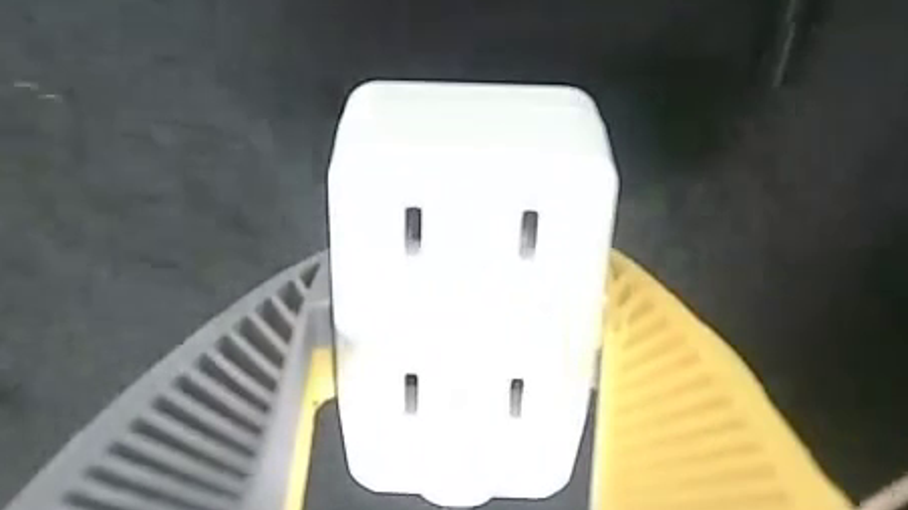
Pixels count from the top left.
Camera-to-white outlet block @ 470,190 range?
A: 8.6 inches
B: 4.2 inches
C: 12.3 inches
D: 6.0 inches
B: 4.2 inches
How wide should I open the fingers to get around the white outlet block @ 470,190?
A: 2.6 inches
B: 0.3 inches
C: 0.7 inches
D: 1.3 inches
D: 1.3 inches
